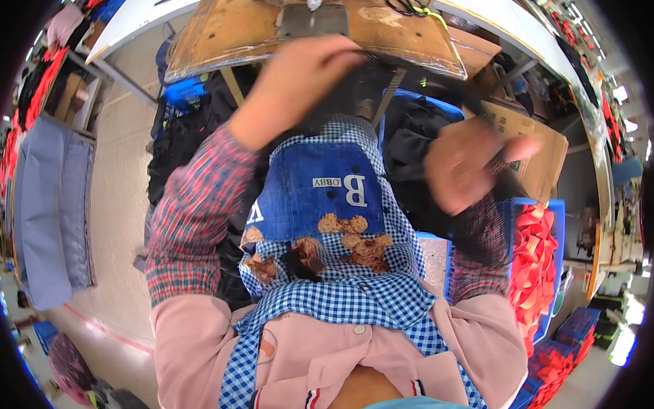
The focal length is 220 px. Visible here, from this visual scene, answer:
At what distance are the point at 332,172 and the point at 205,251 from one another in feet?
0.894

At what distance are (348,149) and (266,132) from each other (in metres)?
0.259

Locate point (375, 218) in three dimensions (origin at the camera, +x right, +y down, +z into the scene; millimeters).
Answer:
(98, 28, 428)

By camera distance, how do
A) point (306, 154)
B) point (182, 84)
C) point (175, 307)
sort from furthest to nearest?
1. point (182, 84)
2. point (306, 154)
3. point (175, 307)

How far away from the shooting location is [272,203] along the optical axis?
1.348ft

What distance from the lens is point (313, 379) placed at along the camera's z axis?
0.130 meters

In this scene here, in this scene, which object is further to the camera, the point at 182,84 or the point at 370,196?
the point at 182,84

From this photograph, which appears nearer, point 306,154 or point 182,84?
point 306,154

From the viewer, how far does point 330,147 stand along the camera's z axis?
1.342 ft

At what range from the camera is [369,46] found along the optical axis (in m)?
0.311

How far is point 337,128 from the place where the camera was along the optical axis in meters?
0.421

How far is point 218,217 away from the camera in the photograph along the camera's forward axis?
0.220 metres

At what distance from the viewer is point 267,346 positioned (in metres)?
0.167

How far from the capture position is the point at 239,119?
0.562 ft

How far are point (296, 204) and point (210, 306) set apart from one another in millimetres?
251

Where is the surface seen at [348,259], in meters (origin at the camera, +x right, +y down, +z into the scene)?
(0.038, 0.097, 0.380)

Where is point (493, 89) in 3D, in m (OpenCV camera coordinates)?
(1.038, -0.720, 0.919)

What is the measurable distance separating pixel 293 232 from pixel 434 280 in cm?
101.4

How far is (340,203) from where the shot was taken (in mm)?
435

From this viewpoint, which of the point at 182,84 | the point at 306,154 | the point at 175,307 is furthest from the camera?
the point at 182,84

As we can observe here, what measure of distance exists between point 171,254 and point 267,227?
0.231m

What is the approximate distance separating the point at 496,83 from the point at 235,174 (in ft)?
5.105
